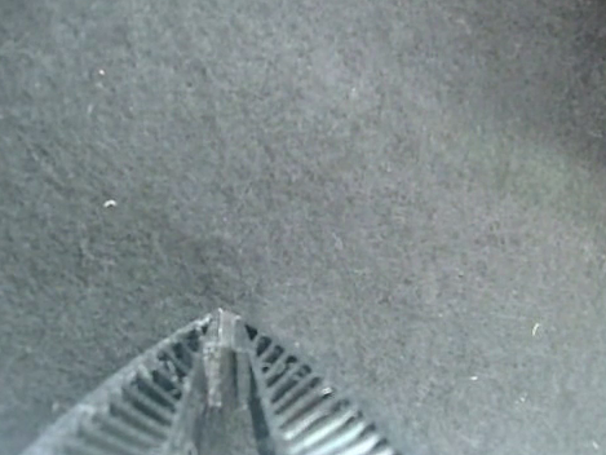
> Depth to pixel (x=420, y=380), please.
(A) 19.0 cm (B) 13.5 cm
(B)
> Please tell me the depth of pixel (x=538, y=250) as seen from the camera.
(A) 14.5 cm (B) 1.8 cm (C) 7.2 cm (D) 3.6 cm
(A)
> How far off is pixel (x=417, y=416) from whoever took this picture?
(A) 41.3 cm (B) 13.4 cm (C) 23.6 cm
(B)
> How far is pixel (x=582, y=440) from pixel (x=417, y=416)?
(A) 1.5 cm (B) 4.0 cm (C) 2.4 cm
(B)
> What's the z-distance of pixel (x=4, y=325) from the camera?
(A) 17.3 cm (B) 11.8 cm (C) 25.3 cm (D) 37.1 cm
(B)
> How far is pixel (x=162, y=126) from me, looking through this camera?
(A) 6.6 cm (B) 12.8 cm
(B)
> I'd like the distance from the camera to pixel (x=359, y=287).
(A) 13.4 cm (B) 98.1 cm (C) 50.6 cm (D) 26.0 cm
(A)
